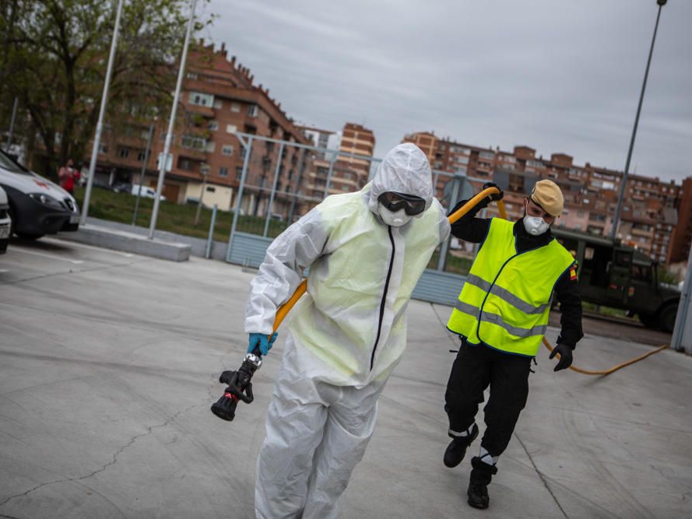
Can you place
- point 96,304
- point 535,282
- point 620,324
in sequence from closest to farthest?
point 535,282 → point 96,304 → point 620,324

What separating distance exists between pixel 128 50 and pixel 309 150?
816 centimetres

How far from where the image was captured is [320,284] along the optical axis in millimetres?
3215

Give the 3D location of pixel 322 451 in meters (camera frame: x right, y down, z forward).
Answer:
(-0.10, 0.84, 3.23)

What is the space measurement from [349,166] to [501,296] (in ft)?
44.6

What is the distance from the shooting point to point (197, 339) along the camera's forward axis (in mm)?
7688

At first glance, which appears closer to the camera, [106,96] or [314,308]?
[314,308]

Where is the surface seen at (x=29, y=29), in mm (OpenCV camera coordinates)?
(-9503, -6932, 22359)

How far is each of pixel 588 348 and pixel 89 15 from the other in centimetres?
1790

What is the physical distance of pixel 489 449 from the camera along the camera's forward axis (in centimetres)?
437

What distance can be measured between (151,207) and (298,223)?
106 ft

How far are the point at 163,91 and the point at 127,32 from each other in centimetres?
214

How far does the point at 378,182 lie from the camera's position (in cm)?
318

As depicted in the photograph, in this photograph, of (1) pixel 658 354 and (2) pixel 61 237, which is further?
(2) pixel 61 237

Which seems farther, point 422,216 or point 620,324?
point 620,324

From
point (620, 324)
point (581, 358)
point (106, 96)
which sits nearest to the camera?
point (581, 358)

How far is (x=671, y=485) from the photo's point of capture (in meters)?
5.22

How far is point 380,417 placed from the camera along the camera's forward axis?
5866 millimetres

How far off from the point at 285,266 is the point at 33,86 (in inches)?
906

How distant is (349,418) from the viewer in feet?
10.4

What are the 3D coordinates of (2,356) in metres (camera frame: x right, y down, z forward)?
(-2.61, 0.74, 5.65)

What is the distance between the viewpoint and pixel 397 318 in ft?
11.1

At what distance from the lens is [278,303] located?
123 inches
